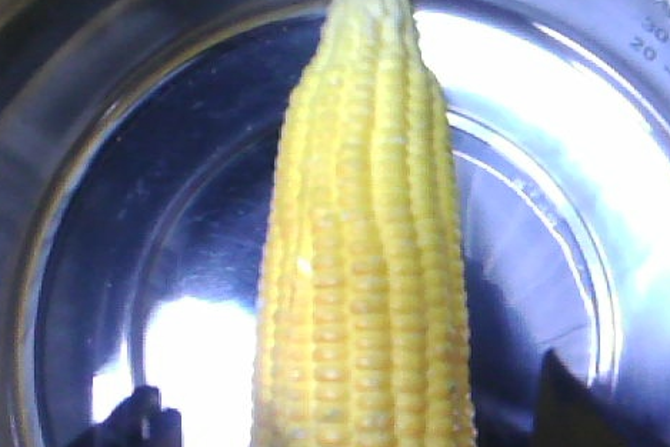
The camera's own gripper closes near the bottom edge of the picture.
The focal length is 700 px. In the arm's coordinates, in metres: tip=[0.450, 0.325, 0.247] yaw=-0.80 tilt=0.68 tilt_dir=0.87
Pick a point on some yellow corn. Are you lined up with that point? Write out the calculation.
Yellow corn: at (365, 343)
Going straight down, the gripper lands at: (365, 437)
Error right in the image ~ 0.000 m
Error up in the image ~ 0.019 m
Image right, in the arm's axes = (cos(yaw), sin(yaw)) = (cos(-0.80), sin(-0.80)) = (0.697, -0.717)
Image up, in the arm's axes = (-sin(yaw), cos(yaw)) = (0.717, 0.697)
Move = error right * image right + error up * image up = 0.000 * (0.697, -0.717) + 0.019 * (0.717, 0.697) = (0.014, 0.013) m
Target = tip + move = (0.450, 0.325) + (0.014, 0.013) = (0.464, 0.338) m
Length of the move = sqrt(0.014**2 + 0.013**2) = 0.019 m
Lined up (within 0.02 m)? 0.019 < 0.02, so yes
